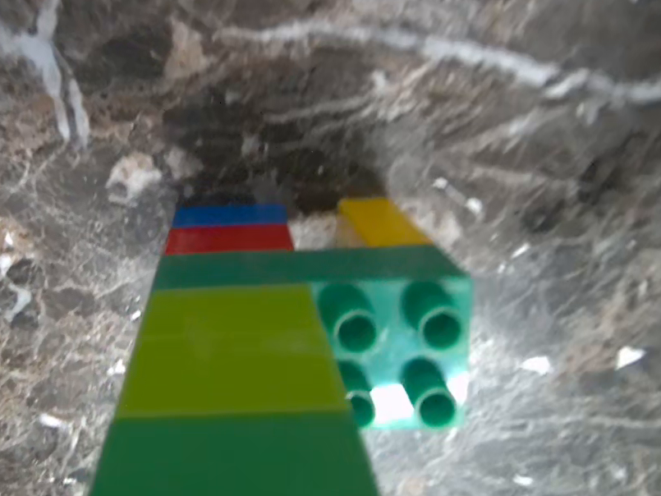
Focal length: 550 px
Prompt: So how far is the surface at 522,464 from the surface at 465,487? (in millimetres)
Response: about 20 millimetres

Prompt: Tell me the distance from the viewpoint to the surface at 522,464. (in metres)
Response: about 0.21 metres

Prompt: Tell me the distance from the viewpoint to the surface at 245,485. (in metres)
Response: about 0.06 metres

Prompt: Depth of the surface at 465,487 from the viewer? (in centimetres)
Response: about 21 centimetres

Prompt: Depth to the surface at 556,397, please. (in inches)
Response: about 8 inches

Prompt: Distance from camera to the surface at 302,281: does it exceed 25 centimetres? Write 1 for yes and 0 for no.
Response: 0

